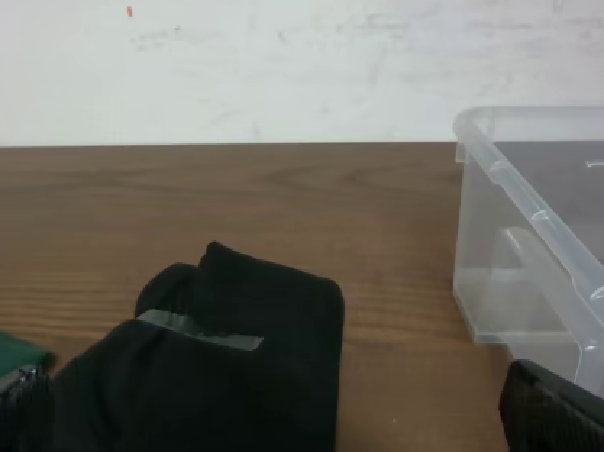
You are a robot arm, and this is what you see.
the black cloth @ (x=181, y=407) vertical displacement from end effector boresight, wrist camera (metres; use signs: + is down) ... +0.108
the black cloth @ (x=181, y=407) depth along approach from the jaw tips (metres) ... 0.093
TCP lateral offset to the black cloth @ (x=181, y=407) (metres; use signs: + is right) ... -0.041
